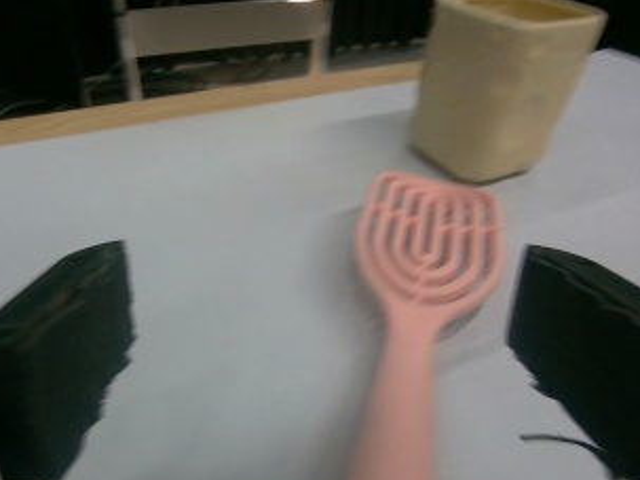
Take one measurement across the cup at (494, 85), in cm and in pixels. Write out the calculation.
True size ≈ 9.5 cm
Edges: (424, 72), (567, 100)
Size in pixels = √((567 - 424)² + (100 - 72)²) = 146 px
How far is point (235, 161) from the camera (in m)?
0.35
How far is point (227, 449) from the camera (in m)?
0.18
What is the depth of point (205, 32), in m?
1.61
